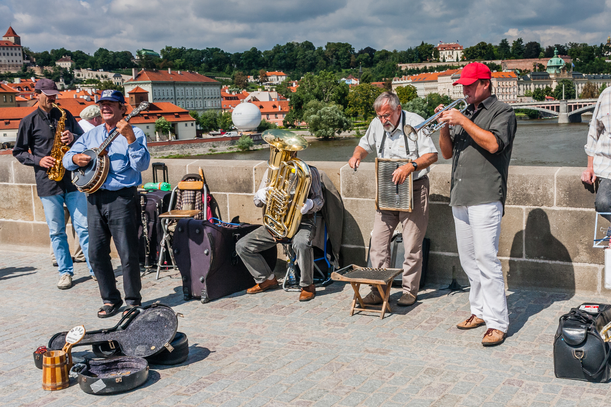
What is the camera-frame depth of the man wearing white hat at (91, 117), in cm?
730.9
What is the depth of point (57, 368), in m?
3.92
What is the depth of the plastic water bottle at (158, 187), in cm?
710.5
